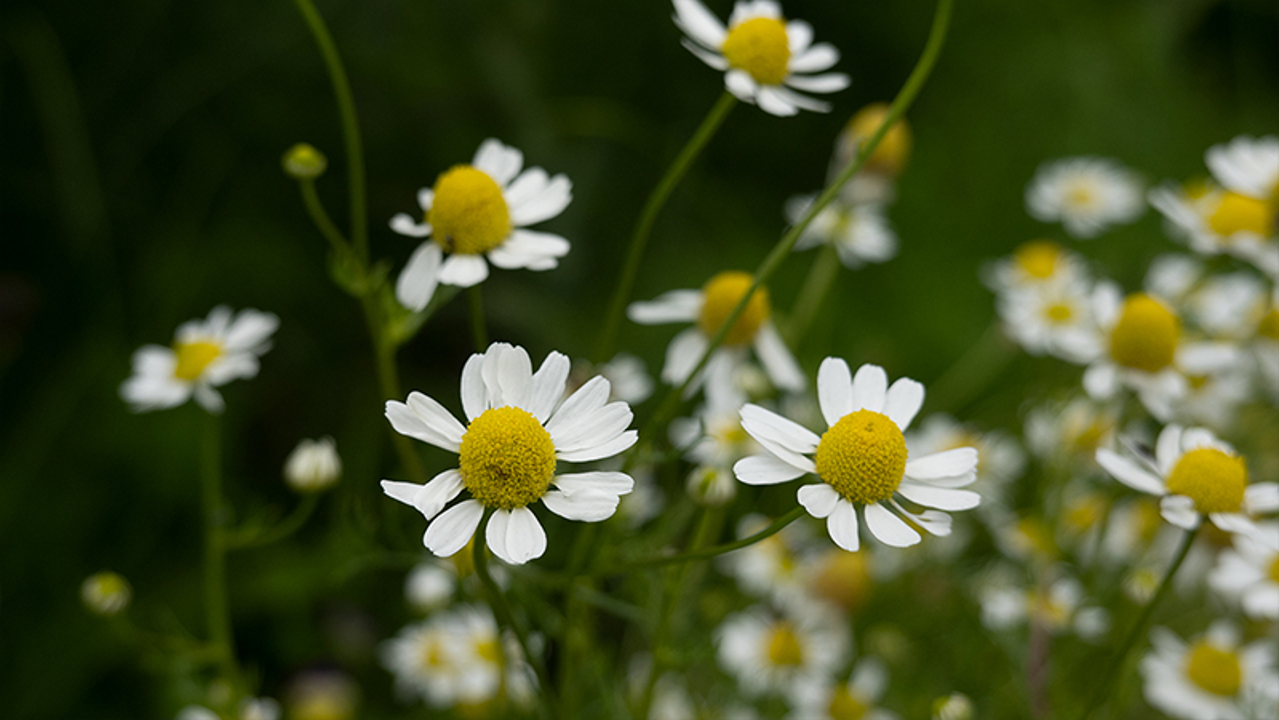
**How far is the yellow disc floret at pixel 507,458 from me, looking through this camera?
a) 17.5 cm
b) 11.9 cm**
b

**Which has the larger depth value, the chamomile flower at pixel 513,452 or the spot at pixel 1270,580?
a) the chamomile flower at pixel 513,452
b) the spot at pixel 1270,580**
b

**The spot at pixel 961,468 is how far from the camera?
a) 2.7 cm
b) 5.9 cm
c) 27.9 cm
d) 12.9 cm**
d

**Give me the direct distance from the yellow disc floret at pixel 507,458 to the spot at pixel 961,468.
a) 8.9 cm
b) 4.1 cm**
b

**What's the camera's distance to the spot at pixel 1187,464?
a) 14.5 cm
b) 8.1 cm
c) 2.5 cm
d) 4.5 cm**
a

